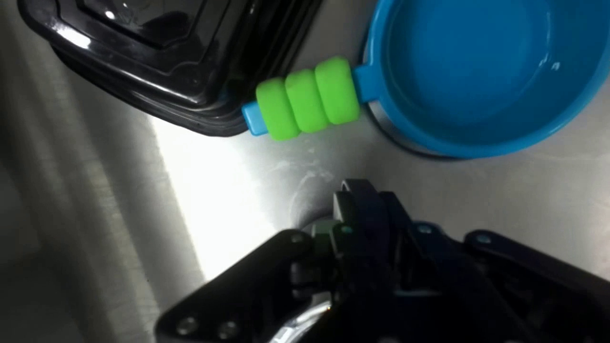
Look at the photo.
Lengthwise, the green grip comes in at around 49mm.
Out of the blue pan and the green grip, closest to the camera is the green grip.
Width-wise, the green grip comes in at 32mm.
